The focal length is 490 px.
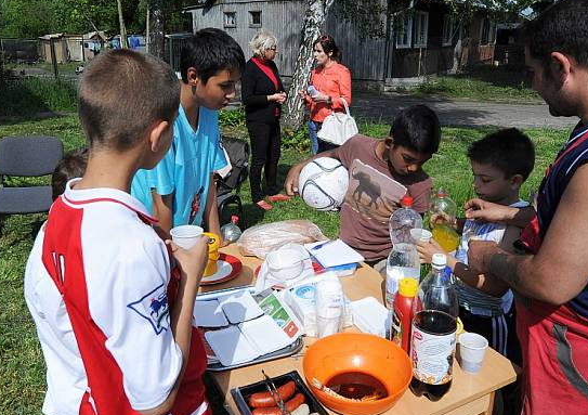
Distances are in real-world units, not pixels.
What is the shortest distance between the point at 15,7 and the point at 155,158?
160 feet

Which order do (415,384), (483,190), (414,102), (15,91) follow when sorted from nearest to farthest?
(415,384), (483,190), (15,91), (414,102)

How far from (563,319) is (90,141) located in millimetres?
1558

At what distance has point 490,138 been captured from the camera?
249cm

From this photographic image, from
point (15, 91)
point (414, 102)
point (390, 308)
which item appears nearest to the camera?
point (390, 308)

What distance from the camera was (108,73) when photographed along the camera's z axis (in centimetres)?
126

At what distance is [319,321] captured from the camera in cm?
195

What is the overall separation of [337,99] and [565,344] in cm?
504

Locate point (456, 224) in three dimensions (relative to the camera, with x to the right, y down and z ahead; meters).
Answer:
(0.93, 0.10, 2.82)

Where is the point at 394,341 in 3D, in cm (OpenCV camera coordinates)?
(38, 51, 187)

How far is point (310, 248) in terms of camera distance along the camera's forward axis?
2720 mm

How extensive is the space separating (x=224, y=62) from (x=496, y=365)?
1.76 m

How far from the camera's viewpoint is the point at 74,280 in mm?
1115

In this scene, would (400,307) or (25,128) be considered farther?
(25,128)

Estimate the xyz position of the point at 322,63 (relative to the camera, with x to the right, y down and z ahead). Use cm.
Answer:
(37, -192, 640)

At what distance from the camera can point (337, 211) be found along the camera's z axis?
6.08 metres

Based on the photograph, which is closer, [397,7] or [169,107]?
[169,107]

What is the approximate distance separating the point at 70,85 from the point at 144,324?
15348 millimetres

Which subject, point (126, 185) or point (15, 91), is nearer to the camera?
point (126, 185)

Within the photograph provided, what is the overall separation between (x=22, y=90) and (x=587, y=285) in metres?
15.6

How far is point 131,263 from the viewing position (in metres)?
1.10

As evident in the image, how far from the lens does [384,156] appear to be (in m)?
2.91

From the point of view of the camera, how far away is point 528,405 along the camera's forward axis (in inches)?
70.1
